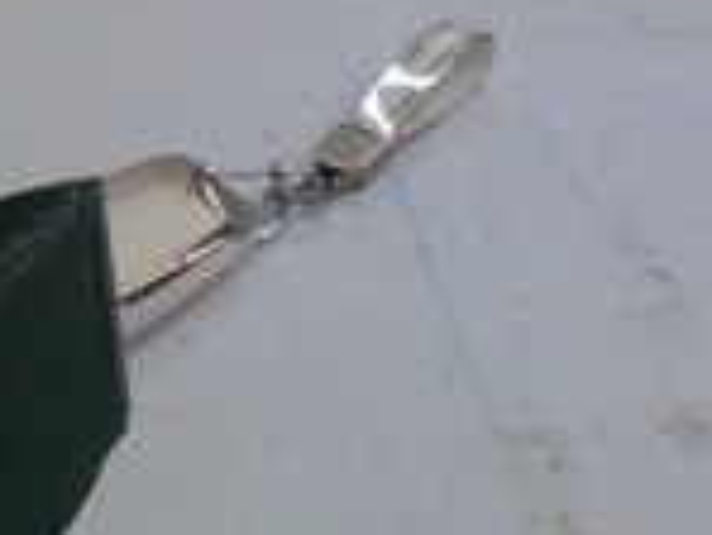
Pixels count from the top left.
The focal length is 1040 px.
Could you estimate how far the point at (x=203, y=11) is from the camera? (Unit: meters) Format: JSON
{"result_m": 0.372}
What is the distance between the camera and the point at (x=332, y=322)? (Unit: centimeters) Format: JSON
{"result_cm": 24.3}
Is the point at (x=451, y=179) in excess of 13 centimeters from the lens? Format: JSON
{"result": true}
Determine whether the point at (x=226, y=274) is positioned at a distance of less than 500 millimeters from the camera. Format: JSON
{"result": true}
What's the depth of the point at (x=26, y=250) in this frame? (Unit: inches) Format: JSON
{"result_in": 3.2}
